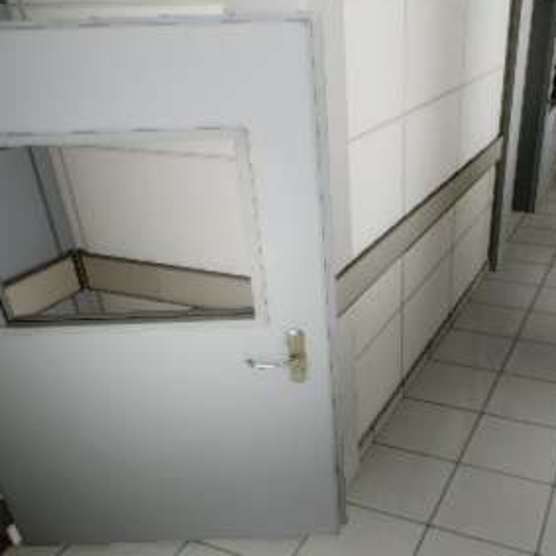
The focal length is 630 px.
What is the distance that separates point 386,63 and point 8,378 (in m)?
2.01

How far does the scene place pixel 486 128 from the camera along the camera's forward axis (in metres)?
4.68

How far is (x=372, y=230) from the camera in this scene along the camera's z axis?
9.82 ft

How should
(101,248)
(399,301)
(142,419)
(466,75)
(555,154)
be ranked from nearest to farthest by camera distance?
(142,419), (101,248), (399,301), (466,75), (555,154)

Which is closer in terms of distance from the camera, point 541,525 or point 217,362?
point 217,362

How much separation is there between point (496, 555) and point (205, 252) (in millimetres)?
1824

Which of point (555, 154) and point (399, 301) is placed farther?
point (555, 154)

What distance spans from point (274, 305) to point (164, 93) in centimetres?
74

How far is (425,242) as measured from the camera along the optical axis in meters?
3.76

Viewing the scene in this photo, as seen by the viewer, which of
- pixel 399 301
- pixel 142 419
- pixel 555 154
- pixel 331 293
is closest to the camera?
pixel 331 293

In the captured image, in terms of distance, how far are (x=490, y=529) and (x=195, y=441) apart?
1.40 metres

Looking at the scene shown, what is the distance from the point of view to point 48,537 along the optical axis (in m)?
2.83

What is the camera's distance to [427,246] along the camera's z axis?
3.80 m

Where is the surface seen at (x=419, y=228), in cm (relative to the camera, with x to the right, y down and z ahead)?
(78, -25, 345)

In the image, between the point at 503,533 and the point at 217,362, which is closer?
the point at 217,362

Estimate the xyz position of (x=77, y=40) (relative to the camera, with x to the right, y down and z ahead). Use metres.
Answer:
(-0.55, -0.65, 2.05)

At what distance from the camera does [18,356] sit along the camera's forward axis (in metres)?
2.47

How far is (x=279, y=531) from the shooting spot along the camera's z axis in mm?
2718

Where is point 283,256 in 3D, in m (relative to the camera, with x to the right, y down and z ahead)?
(0.03, -0.06, 2.23)

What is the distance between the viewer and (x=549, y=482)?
2.90 metres

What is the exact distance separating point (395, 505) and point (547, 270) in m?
3.32

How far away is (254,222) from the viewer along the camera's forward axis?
2180 mm

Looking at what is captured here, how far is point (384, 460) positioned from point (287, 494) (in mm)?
774
